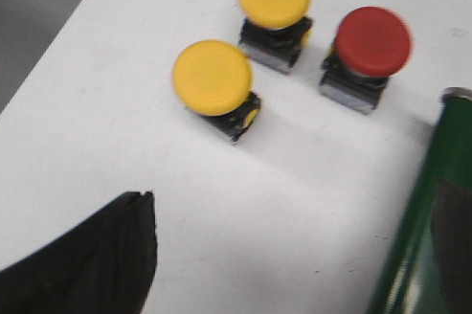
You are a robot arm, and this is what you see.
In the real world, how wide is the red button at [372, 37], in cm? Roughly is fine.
4cm
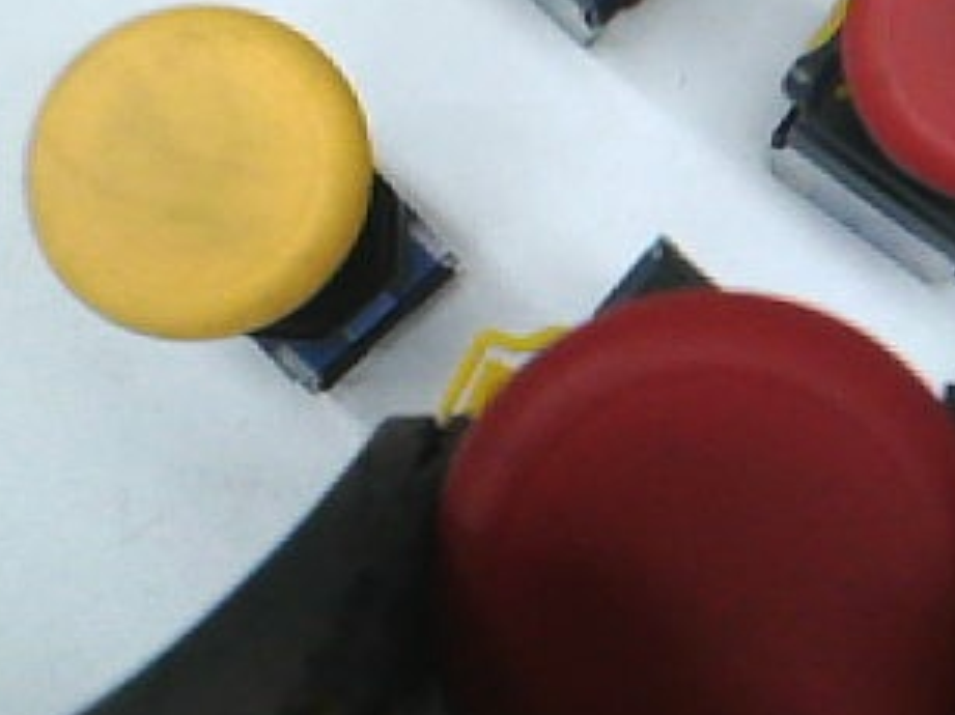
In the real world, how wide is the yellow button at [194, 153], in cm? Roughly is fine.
4cm
